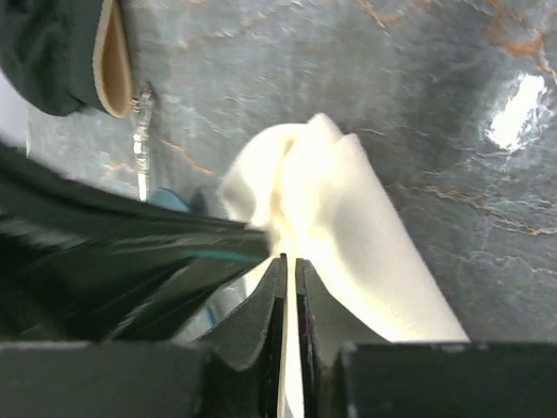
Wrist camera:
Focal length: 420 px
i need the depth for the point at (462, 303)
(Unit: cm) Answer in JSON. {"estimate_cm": 14.4}
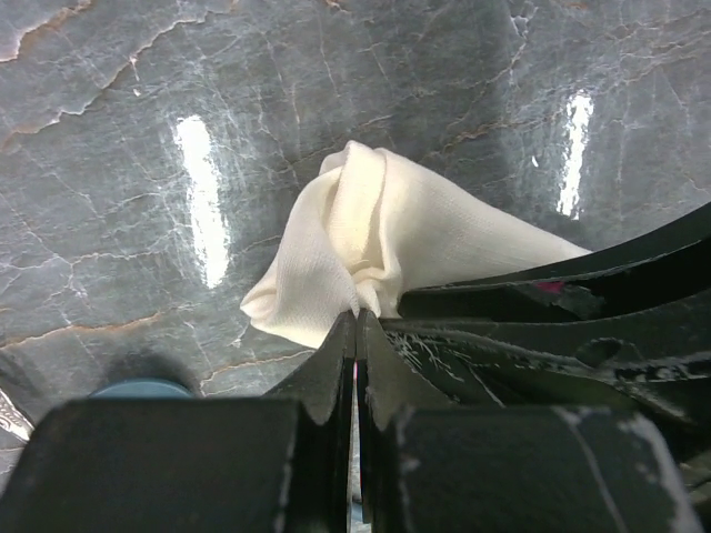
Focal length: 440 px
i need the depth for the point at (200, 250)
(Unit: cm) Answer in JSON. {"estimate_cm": 16.1}
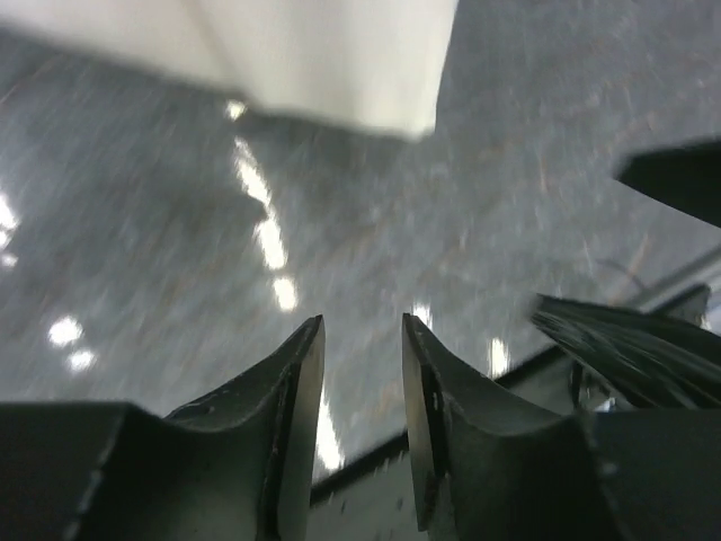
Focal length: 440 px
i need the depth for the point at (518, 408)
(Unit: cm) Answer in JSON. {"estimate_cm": 7.8}
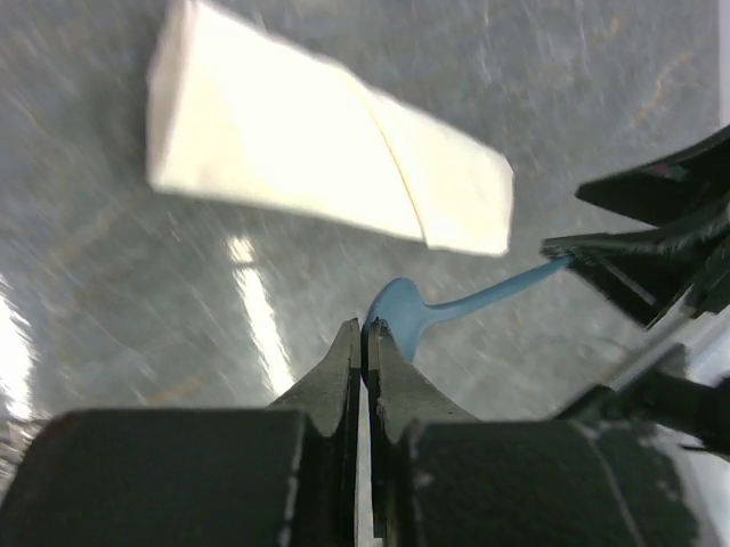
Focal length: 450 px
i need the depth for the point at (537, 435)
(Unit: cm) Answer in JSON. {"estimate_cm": 3.3}
